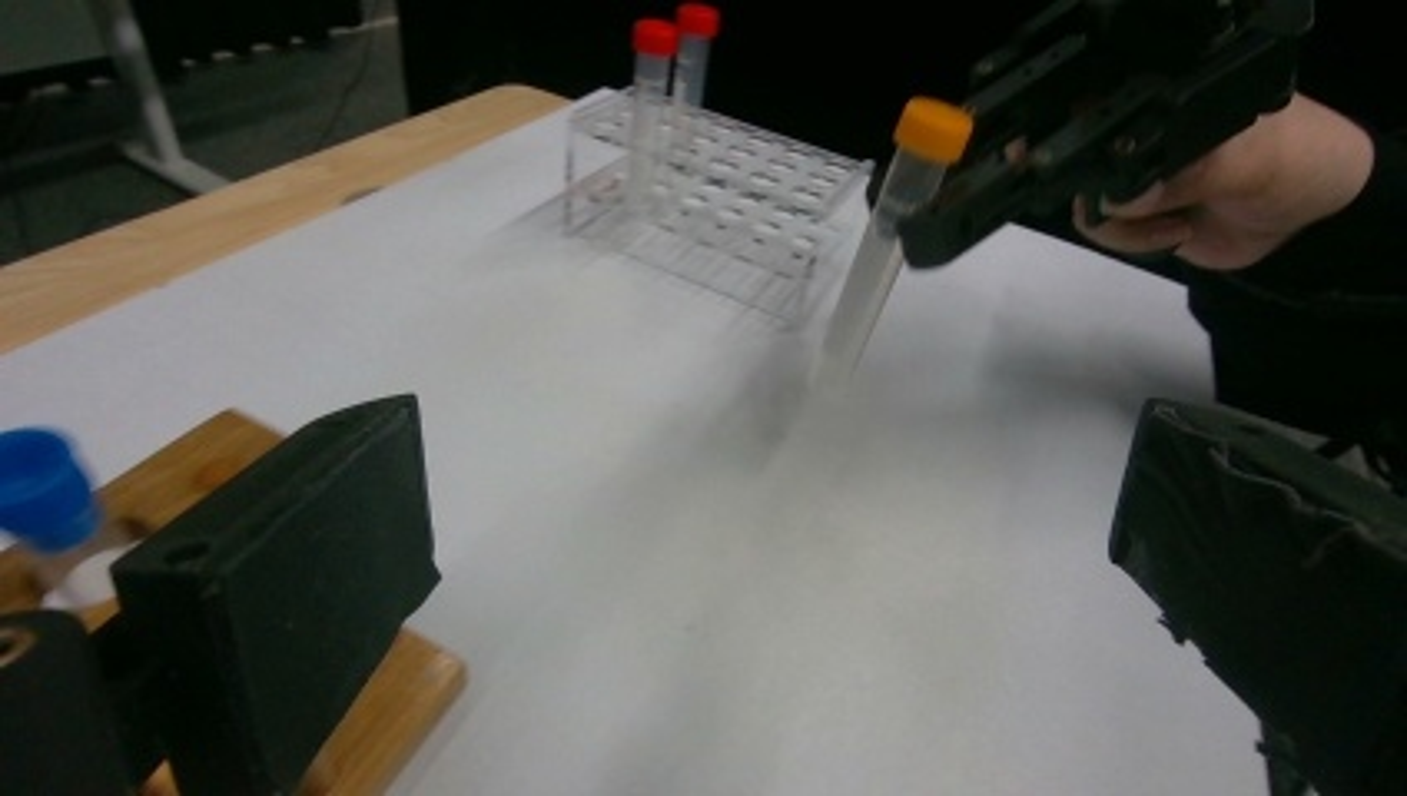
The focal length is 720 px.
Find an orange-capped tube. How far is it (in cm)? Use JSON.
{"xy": [934, 124], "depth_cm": 21.0}
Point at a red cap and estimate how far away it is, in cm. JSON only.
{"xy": [658, 38], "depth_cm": 35.2}
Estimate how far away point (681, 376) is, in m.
0.355
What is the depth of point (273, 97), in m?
1.940
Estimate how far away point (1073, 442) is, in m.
0.361
